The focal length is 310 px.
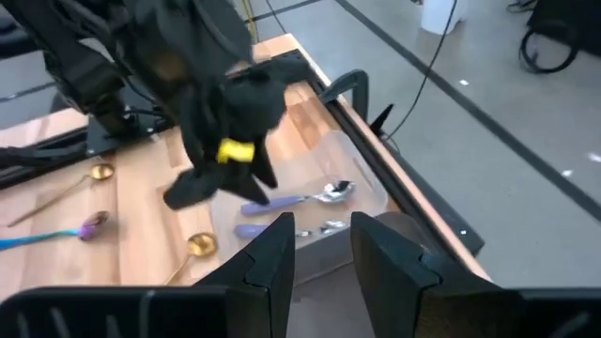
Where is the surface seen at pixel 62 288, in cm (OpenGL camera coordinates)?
(-2.7, -1.4, -3.5)

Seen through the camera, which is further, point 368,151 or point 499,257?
point 499,257

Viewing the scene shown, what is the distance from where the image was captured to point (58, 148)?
0.550 meters

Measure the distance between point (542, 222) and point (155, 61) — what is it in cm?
150.8

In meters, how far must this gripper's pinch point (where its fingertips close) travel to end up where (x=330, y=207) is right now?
0.332

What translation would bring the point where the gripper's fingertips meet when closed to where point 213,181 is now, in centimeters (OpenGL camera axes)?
(-8.4, 0.8, -15.7)

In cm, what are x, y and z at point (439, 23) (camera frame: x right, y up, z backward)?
(95.2, 99.4, -204.6)

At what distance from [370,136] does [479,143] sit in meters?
1.267

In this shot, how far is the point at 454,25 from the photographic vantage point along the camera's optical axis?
211.3 centimetres

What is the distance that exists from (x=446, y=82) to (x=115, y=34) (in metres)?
1.897

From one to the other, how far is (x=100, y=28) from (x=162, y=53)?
64 mm

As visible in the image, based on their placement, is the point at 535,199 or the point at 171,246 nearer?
the point at 171,246

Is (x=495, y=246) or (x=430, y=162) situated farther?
(x=430, y=162)

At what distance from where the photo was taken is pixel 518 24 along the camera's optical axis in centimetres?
204.2

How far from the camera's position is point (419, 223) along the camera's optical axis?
15.42 inches

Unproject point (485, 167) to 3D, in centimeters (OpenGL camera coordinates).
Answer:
(87.0, 1.2, -140.5)

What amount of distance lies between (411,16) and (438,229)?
7.675ft

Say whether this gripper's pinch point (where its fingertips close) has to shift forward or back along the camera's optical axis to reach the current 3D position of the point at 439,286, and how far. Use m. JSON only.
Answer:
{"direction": "back", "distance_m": 0.051}

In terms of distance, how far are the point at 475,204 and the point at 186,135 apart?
4.412 ft

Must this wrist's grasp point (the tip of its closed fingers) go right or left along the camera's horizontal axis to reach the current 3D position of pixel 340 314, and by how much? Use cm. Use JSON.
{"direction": "right", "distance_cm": 3.8}

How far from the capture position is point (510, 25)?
2046 mm

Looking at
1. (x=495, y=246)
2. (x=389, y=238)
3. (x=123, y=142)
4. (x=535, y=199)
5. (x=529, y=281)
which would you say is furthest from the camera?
(x=535, y=199)

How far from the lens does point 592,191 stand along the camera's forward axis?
1.281m

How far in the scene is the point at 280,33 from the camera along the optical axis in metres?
2.341

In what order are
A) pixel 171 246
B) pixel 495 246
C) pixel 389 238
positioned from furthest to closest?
pixel 495 246, pixel 171 246, pixel 389 238

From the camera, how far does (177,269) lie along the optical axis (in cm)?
40.6

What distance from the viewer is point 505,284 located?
110.1 cm
